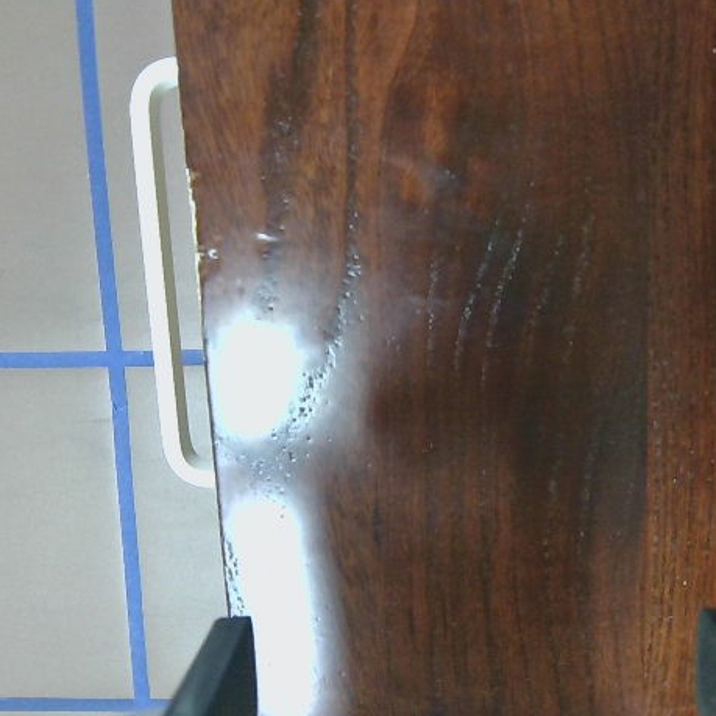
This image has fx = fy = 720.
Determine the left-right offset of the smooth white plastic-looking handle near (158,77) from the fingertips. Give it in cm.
left: 11.0 centimeters
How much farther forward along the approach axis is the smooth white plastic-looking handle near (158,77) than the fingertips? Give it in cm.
12.9 centimeters
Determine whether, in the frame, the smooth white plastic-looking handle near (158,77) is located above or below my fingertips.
above
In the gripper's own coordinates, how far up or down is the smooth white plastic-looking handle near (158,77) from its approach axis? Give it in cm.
up: 15.4 centimeters
